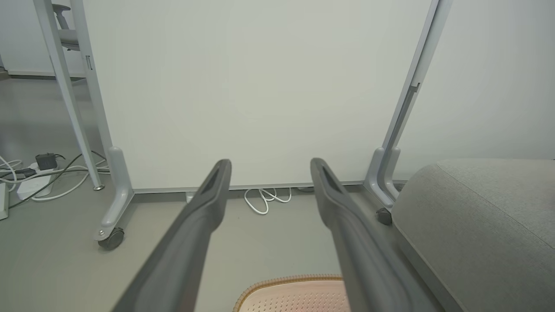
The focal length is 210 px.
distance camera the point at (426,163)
It's roughly 954 mm from the lens.
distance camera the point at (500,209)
It's roughly 406 mm from the lens.
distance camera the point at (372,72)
It's roughly 707 mm from the lens.
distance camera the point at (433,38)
It's roughly 689 mm from the lens.
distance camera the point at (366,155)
It's roughly 869 mm from the lens.
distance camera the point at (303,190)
It's roughly 957 mm from the lens.
